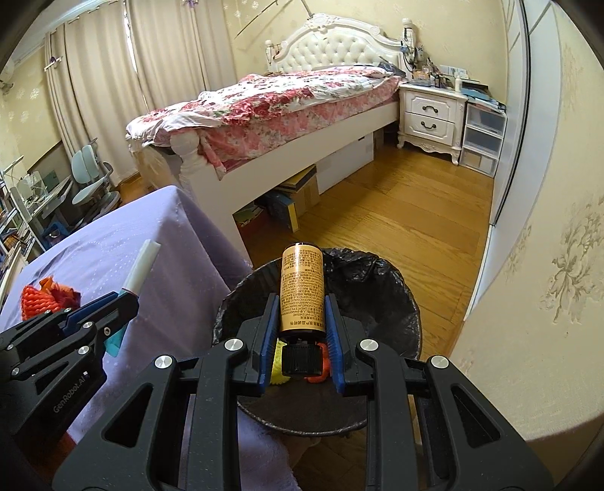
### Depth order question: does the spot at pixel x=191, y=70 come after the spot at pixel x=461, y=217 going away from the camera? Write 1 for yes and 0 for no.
1

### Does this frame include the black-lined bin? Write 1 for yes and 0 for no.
1

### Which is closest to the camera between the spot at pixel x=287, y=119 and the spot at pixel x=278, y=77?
Looking at the spot at pixel x=287, y=119 and the spot at pixel x=278, y=77, what sits nearer the lens is the spot at pixel x=287, y=119.

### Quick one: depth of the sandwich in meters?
I can't tell, because I don't see any sandwich.

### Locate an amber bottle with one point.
x=302, y=289

